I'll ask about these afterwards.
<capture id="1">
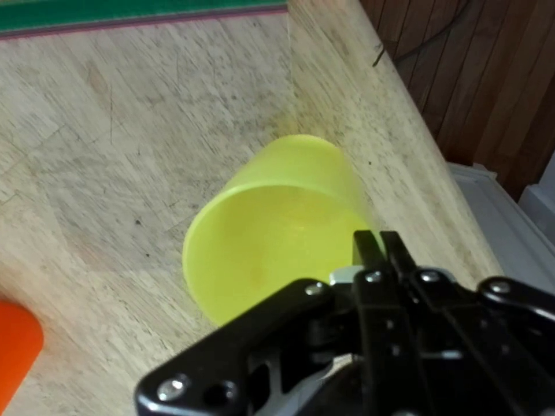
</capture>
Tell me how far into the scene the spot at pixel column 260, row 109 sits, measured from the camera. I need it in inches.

9.4 inches.

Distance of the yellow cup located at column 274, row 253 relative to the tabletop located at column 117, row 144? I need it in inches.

4.7 inches.

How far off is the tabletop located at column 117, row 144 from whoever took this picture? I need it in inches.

10.2 inches.

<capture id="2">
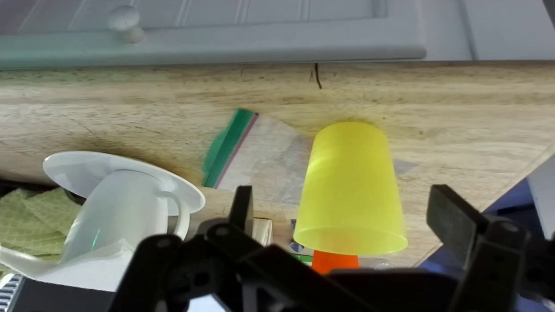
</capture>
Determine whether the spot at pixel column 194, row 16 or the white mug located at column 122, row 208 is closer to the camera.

The spot at pixel column 194, row 16.

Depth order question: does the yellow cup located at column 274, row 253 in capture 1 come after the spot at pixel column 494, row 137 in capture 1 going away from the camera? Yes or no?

No.

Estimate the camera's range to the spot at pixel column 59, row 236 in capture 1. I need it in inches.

11.6 inches.

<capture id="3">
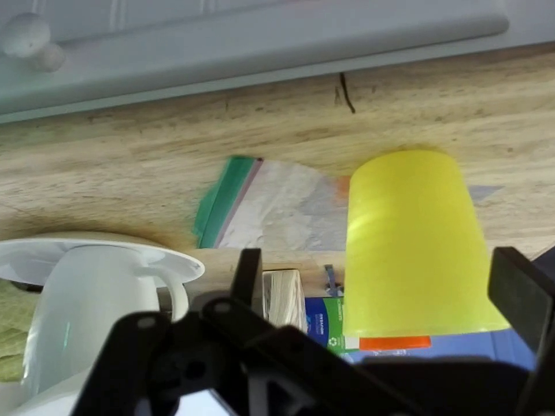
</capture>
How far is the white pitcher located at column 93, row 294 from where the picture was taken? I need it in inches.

12.0 inches.

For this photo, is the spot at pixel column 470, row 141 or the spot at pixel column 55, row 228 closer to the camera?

The spot at pixel column 470, row 141.

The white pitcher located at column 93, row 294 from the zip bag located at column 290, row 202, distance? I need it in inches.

6.1 inches.

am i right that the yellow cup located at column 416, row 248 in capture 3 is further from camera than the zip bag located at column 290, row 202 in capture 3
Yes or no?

No.

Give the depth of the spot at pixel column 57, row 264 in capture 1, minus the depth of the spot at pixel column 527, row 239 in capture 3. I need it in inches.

-2.8 inches.

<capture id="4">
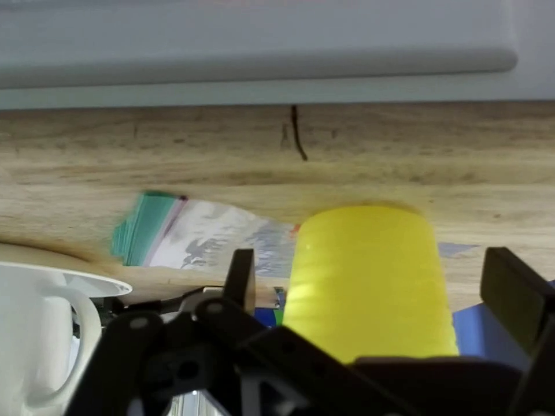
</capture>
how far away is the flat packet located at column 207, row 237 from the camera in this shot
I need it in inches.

8.8 inches.

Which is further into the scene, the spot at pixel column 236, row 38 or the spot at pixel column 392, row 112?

The spot at pixel column 236, row 38.

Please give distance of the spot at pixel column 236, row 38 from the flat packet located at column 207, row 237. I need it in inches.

4.1 inches.

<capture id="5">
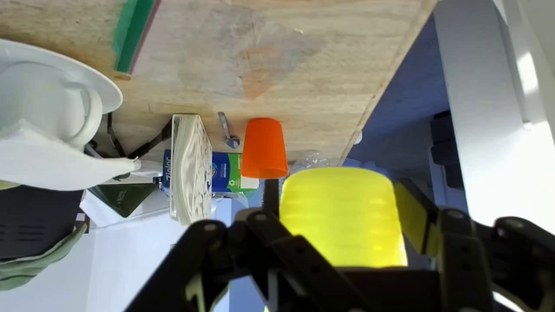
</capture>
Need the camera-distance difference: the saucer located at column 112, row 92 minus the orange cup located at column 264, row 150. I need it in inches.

-4.5 inches.

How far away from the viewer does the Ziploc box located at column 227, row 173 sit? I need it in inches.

26.5 inches.

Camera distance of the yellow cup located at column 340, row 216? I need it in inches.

5.6 inches.

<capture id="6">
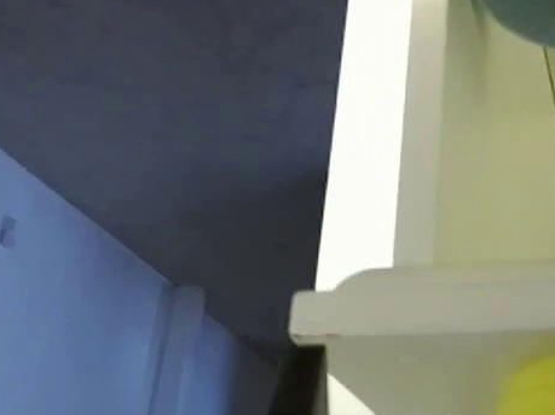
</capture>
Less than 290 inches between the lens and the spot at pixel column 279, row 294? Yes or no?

Yes.

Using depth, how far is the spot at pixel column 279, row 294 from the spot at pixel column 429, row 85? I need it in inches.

140.9 inches.

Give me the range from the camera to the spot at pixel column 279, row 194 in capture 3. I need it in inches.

10.2 inches.

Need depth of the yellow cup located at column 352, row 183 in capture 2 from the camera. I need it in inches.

8.3 inches.

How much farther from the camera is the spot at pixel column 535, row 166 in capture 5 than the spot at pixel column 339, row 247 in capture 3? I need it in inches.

7.8 inches.

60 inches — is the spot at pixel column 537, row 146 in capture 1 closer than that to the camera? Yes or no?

Yes.

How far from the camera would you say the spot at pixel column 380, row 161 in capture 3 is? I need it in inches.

8.3 inches.

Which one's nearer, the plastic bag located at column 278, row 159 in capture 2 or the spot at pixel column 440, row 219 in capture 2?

The spot at pixel column 440, row 219 in capture 2.

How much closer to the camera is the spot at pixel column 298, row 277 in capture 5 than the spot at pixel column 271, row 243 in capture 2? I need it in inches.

19.2 inches.

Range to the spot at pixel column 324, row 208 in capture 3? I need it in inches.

11.1 inches.

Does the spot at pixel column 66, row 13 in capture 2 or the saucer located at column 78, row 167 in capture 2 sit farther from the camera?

The saucer located at column 78, row 167 in capture 2.

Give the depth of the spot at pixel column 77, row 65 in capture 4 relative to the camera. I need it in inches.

6.6 inches.

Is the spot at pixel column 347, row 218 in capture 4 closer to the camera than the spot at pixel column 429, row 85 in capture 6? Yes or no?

Yes.

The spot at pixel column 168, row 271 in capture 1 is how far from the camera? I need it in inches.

11.7 inches.

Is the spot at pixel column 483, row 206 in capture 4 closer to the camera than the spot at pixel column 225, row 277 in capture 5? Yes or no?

No.

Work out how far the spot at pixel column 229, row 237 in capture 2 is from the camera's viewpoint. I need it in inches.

4.4 inches.

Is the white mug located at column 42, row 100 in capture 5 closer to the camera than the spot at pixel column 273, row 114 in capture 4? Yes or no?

No.

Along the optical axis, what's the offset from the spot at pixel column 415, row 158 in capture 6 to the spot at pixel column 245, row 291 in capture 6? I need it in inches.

141.3 inches.

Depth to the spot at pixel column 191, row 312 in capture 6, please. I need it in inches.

150.6 inches.

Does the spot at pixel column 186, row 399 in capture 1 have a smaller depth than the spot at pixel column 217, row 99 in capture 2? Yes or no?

Yes.

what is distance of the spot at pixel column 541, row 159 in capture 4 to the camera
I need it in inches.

5.1 inches.

